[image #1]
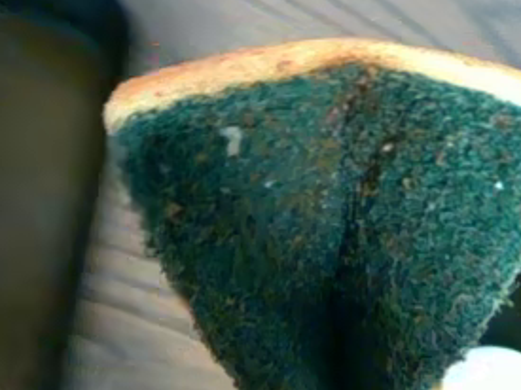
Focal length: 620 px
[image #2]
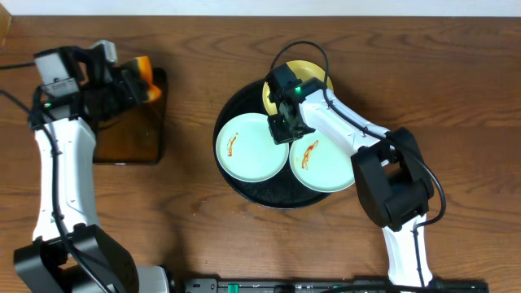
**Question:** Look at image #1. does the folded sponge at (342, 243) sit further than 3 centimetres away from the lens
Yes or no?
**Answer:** yes

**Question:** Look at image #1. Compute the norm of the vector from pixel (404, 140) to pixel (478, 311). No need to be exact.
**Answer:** 2 centimetres

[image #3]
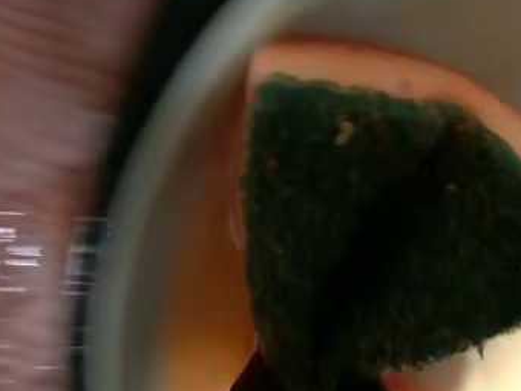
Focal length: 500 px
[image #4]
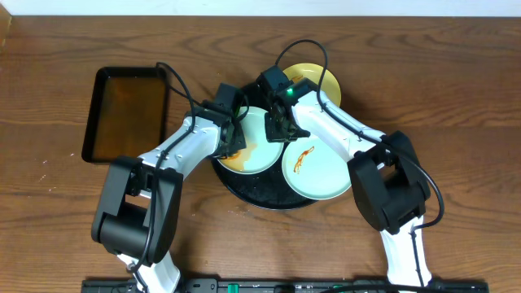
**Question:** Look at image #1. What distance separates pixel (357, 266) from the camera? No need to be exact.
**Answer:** 7 centimetres

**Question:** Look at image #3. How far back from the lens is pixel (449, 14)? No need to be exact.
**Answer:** 8 centimetres

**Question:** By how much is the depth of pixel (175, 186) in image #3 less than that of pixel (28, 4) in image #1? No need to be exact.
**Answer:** 19 centimetres

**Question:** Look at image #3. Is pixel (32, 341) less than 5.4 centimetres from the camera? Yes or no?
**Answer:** no

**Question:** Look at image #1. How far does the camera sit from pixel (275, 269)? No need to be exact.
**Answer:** 7 centimetres

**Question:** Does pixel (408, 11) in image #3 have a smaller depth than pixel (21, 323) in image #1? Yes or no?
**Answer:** yes

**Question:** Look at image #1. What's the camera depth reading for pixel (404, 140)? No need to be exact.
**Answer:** 6 centimetres

